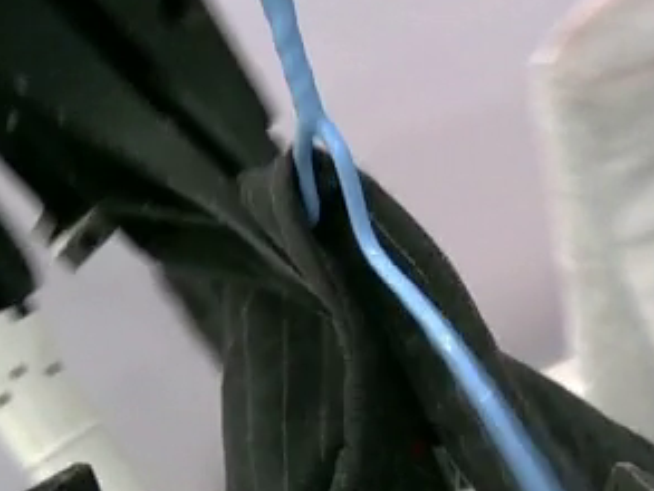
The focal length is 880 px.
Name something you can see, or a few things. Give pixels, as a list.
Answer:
- hanger wire [458, 355]

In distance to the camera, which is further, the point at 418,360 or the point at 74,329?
the point at 74,329

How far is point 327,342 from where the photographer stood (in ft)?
0.800

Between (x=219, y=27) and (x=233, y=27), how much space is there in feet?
1.952

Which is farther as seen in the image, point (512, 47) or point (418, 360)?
point (512, 47)

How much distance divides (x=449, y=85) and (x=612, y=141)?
39.4 cm

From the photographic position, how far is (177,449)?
877mm

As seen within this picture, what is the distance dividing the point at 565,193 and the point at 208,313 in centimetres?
29.1

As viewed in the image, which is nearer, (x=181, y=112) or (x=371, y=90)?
(x=181, y=112)

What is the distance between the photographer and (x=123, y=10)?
8.24 inches

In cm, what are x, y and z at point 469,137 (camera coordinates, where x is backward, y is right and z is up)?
(-89.4, 14.4, 10.7)

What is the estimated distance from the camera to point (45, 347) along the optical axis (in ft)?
1.798

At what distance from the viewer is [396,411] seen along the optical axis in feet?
0.668

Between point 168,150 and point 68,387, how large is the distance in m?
0.377

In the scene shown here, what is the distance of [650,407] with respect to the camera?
0.528 m

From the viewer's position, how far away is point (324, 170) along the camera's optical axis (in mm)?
187

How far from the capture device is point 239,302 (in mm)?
253

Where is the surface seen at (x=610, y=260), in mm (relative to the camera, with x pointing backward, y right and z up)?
(-509, 167, -9)
